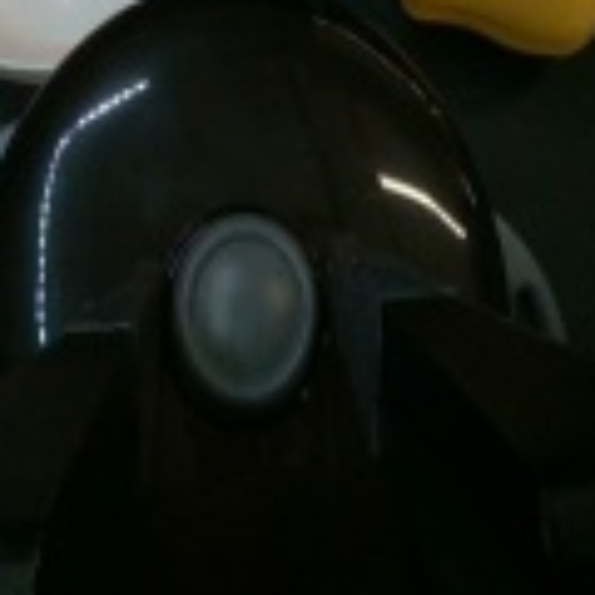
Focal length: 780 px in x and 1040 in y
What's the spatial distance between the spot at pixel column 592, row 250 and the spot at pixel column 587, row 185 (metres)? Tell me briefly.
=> Best guess: 0.015 m.
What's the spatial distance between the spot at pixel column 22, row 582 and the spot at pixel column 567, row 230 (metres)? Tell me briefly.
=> Best guess: 0.204 m.
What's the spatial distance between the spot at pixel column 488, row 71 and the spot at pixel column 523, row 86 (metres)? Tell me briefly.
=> Best guess: 0.011 m.
